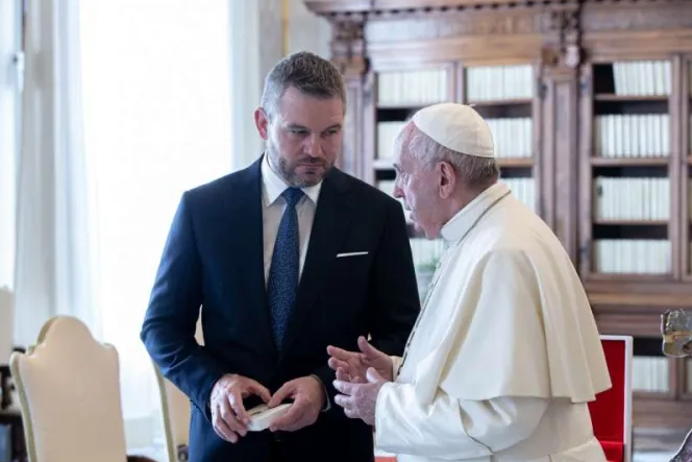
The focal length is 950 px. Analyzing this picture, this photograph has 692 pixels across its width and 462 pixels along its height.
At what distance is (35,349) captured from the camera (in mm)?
2610

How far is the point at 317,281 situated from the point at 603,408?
1203 millimetres

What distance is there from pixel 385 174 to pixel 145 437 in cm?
239

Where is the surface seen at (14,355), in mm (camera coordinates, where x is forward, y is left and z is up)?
(2467, 865, -323)

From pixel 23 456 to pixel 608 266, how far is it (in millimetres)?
3822

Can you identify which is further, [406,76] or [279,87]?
[406,76]

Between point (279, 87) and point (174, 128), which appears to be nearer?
point (279, 87)

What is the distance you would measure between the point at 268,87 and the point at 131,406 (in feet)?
12.8

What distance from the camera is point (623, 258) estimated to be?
619 cm

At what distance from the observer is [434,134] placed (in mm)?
1817

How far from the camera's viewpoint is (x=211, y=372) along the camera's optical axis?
2.00 meters

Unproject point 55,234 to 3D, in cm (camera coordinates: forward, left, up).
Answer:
(487, 149, -2)

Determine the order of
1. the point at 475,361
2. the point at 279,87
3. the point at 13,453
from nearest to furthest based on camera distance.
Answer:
the point at 475,361 < the point at 279,87 < the point at 13,453

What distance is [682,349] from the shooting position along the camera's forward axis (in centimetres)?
222

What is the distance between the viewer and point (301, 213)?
214cm

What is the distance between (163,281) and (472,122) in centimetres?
78

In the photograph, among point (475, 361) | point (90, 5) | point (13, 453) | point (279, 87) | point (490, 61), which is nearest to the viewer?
point (475, 361)

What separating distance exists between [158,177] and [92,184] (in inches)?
25.9

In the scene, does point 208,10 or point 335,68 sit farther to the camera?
point 208,10

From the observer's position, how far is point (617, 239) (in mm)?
6331

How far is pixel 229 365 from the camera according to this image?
2076 mm

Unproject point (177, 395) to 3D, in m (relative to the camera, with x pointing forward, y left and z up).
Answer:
(3.22, 0.57, -0.56)

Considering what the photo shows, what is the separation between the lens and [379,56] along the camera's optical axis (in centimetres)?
645
